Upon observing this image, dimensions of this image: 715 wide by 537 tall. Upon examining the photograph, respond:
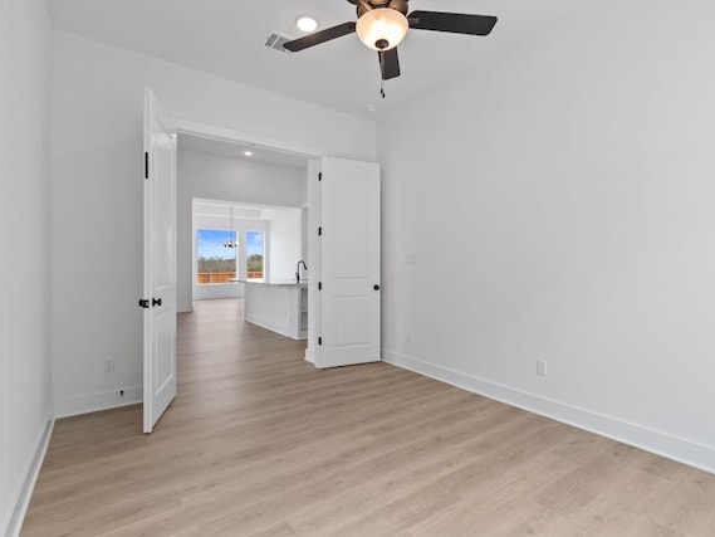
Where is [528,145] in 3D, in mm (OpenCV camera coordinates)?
(1459, -1054, 3193)

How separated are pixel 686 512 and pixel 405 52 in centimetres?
368

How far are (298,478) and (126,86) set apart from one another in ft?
11.4

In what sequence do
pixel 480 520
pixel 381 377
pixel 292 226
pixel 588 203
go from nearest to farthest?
pixel 480 520 < pixel 588 203 < pixel 381 377 < pixel 292 226

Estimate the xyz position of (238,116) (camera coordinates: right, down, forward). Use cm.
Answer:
(-126, -159, 389)

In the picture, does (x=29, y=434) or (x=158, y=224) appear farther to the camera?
(x=158, y=224)

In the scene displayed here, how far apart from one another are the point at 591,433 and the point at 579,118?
7.68 ft

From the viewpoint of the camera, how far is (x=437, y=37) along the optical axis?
310cm

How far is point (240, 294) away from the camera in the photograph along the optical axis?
1294cm

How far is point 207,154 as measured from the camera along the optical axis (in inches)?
301

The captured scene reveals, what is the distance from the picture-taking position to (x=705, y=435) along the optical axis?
2.27 metres

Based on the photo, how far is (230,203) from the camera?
26.2ft

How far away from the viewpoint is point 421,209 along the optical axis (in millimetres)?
4274

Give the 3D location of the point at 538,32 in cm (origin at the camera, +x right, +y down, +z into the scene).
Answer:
(148, -194, 306)

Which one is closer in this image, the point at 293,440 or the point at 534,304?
the point at 293,440

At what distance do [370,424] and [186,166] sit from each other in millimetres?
6756

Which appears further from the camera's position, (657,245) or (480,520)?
(657,245)

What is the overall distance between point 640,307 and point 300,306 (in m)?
4.64

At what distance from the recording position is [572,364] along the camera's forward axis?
9.51 feet

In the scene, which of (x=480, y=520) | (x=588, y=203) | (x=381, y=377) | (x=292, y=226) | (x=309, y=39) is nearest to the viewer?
(x=480, y=520)

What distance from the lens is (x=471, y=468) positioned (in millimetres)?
2231

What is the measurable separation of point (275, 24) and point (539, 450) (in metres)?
3.68

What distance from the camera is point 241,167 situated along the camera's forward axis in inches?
312
